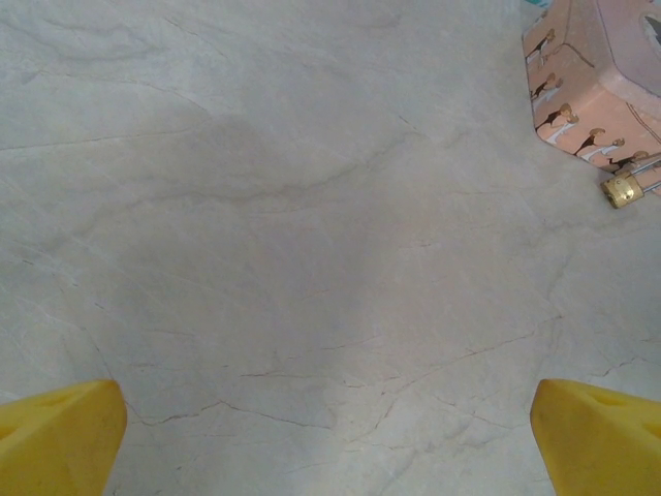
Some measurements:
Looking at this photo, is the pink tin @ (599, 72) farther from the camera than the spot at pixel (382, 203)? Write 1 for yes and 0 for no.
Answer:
1
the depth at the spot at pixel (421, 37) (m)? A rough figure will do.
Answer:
Measured from the camera, the spot at pixel (421, 37) is 0.40 meters away.
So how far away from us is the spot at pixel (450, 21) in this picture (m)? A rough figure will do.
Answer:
The spot at pixel (450, 21) sits 0.43 meters from the camera.
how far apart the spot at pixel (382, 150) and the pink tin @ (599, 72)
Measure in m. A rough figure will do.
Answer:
The direct distance between the spot at pixel (382, 150) and the pink tin @ (599, 72) works out to 0.21 meters.
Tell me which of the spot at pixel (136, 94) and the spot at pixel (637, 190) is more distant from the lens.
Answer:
Comparing how far the spot at pixel (136, 94) and the spot at pixel (637, 190) are from the camera, the farther is the spot at pixel (637, 190).
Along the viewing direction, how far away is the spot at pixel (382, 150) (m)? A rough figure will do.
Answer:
The distance between the lens and the spot at pixel (382, 150) is 0.31 meters.
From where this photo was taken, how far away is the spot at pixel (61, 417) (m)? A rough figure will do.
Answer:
The distance between the lens and the spot at pixel (61, 417) is 0.07 meters.
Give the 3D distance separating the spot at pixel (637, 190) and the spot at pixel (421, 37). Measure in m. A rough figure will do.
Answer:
Measured in 3D, the distance from the spot at pixel (637, 190) to the spot at pixel (421, 37) is 0.26 meters.
